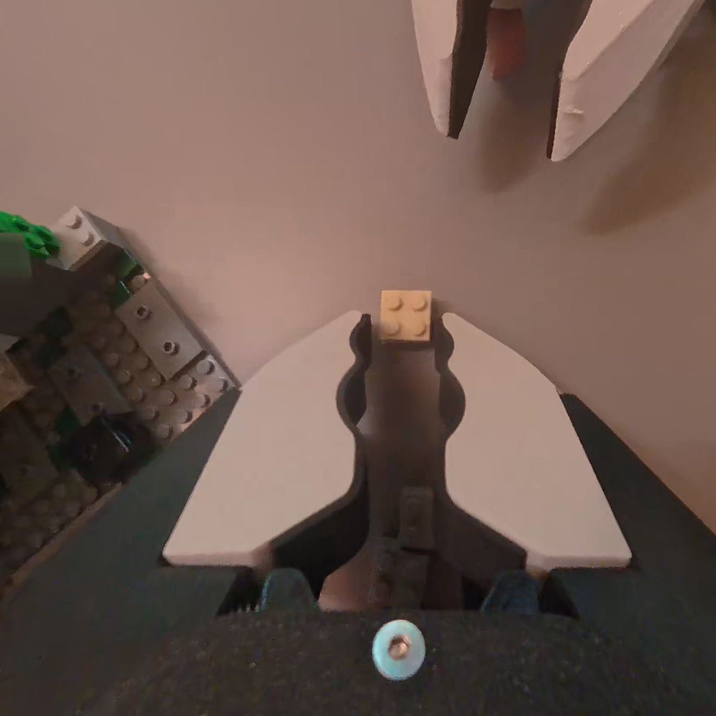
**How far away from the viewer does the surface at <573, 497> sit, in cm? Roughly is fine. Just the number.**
7

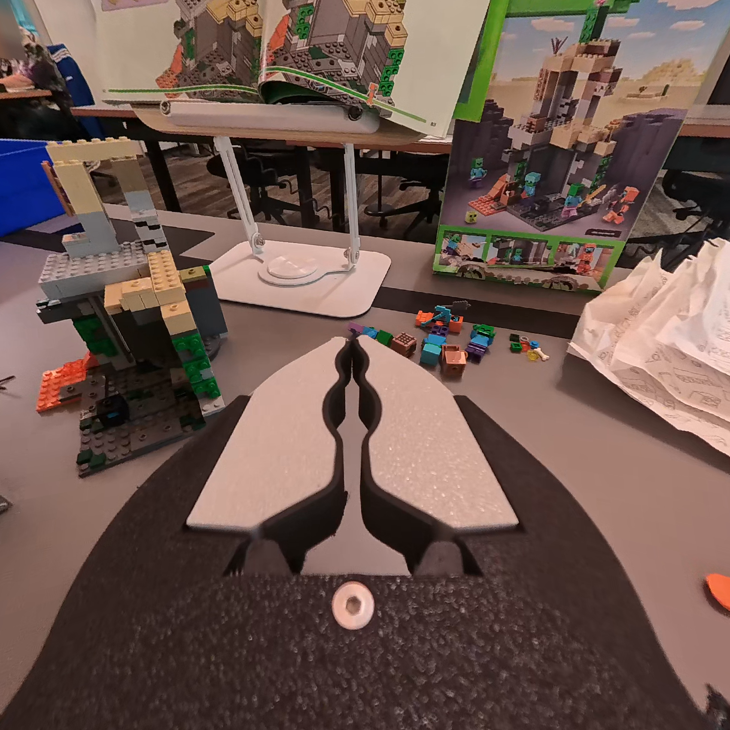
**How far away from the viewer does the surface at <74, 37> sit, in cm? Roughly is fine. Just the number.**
379

